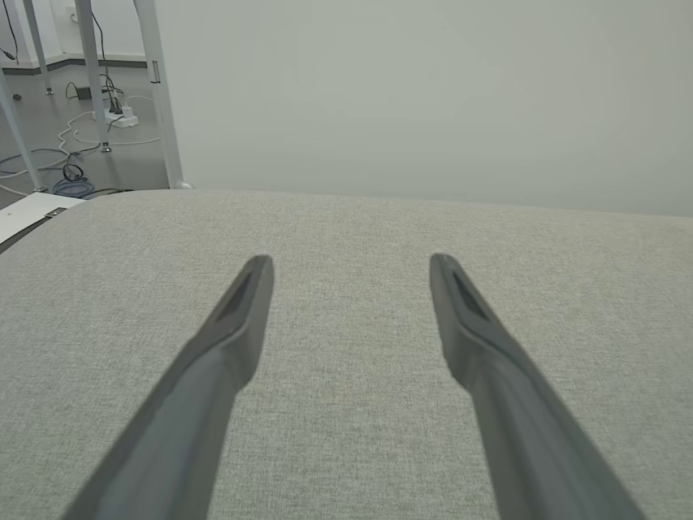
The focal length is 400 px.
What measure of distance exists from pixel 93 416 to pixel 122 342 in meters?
0.055

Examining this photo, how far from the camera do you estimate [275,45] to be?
0.576 metres

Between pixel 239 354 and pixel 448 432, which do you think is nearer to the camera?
pixel 239 354

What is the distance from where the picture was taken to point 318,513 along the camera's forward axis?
0.192 meters

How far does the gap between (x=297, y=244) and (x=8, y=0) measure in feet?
9.160

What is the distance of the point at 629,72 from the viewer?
57.2 centimetres

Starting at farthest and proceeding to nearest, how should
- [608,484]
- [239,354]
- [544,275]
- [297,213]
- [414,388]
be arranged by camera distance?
1. [297,213]
2. [544,275]
3. [414,388]
4. [239,354]
5. [608,484]

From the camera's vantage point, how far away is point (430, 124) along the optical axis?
634mm

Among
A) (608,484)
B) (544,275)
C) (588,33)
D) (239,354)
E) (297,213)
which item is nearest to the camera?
(608,484)

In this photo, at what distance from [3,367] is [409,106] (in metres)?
0.585

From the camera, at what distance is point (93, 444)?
20.8 cm

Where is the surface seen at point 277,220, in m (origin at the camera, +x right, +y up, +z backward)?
(-0.071, 0.041, -0.403)

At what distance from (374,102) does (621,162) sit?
423mm

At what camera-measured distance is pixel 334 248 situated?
36.0 cm

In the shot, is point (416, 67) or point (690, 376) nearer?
point (690, 376)

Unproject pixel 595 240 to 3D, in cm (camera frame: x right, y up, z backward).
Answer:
(25.3, 2.1, -40.7)

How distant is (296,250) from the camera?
0.355 m

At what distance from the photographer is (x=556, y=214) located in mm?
465

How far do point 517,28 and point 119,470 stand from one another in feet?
2.188

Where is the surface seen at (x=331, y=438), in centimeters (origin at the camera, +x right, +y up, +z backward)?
(-0.9, -9.7, -21.9)

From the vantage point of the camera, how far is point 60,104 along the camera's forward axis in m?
1.935

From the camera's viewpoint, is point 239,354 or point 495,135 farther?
point 495,135

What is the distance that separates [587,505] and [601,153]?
0.741 m
